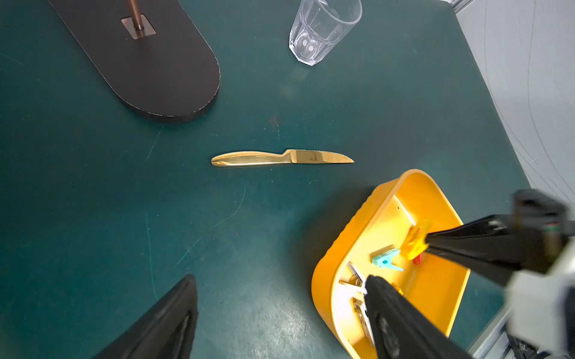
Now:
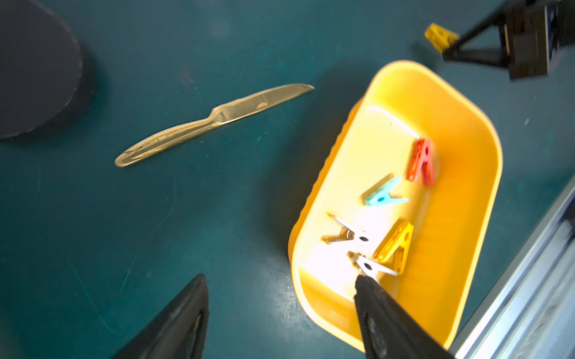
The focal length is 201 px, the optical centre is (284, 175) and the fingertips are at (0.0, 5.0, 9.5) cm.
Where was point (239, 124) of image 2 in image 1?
[299, 167]
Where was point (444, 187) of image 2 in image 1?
[427, 269]
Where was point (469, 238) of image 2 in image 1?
[444, 313]
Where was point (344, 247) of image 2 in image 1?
[351, 292]
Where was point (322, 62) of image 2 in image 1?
[360, 147]
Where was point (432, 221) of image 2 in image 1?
[416, 293]
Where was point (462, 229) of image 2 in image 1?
[440, 305]
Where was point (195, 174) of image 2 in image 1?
[260, 192]
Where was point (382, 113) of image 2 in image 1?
[394, 198]
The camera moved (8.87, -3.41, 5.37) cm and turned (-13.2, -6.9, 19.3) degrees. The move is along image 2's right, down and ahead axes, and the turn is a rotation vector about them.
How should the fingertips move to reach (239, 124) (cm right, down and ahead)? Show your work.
In image 1: (299, 167)
Lens distortion: small
Without the rotation = (299, 167) rotated by (13.2, 6.9, -19.3) degrees = (313, 111)
Shift in x = 313 - 239 = 74 px
Pixels from centre = 313 - 284 = 29 px
Depth = (focal length * move right - pixels from centre * move ahead) / shift = (201 * 8.87 - 29 * 5.37) / 74 = (1782.87 - 155.73) / 74 = 1627.14 / 74 = 22.0 cm
Right of the camera ~ -5.0 cm
Down from the camera ~ -5.2 cm
Offset = (right, down, depth) - fingertips = (-5.0, -5.2, 22.0) - (0.0, 5.0, 9.5) = (-5.0, -10.2, 12.5) cm
Between the fingers? no
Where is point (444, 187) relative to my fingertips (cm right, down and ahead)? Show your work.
In image 1: (427, 269)
Lens distortion: small
Without the rotation = (427, 269) rotated by (13.2, 6.9, -19.3) degrees = (475, 167)
Shift in x = 475 - 444 = 31 px
Pixels from centre = 475 - 284 = 191 px
Depth = (focal length * move right - pixels from centre * move ahead) / shift = (201 * 8.87 - 191 * 5.37) / 31 = (1782.87 - 1025.67) / 31 = 757.2 / 31 = 24.4 cm
Right of the camera ~ 19.4 cm
Down from the camera ~ 1.3 cm
Offset = (right, down, depth) - fingertips = (19.4, 1.3, 24.4) - (0.0, 5.0, 9.5) = (19.4, -3.7, 14.9) cm
Between the fingers? no
